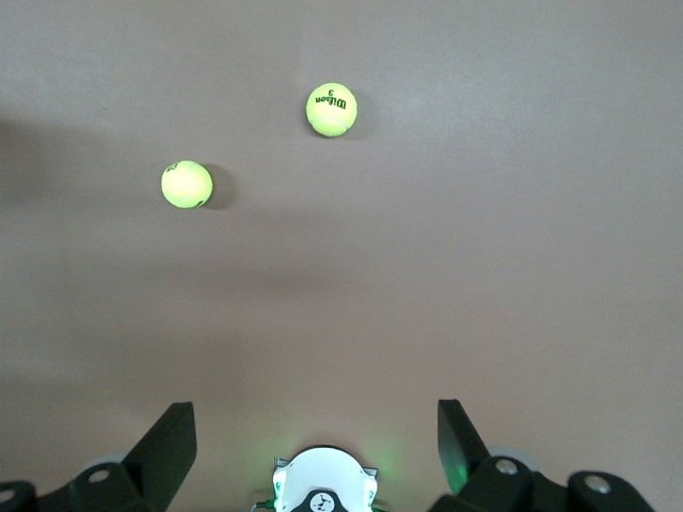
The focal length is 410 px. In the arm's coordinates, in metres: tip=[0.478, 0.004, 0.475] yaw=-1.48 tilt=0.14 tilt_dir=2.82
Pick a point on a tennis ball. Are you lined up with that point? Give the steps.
Tennis ball: pixel (331, 107)
Spot straight below the gripper: (352, 219)
Offset right in the image ~ -0.024 m
Offset up in the image ~ 0.156 m
Image right, in the arm's axes = (cos(yaw), sin(yaw)) = (cos(-1.48), sin(-1.48)) = (0.091, -0.996)
Image up, in the arm's axes = (-sin(yaw), cos(yaw)) = (0.996, 0.091)
Move = offset right * image right + offset up * image up = -0.024 * (0.091, -0.996) + 0.156 * (0.996, 0.091) = (0.153, 0.038) m
Goal = tip + move = (0.478, 0.004) + (0.153, 0.038) = (0.631, 0.042) m
Length of the move = sqrt(0.153**2 + 0.038**2) = 0.158 m
Lined up (within 0.02 m)? 0.158 >= 0.02, so no
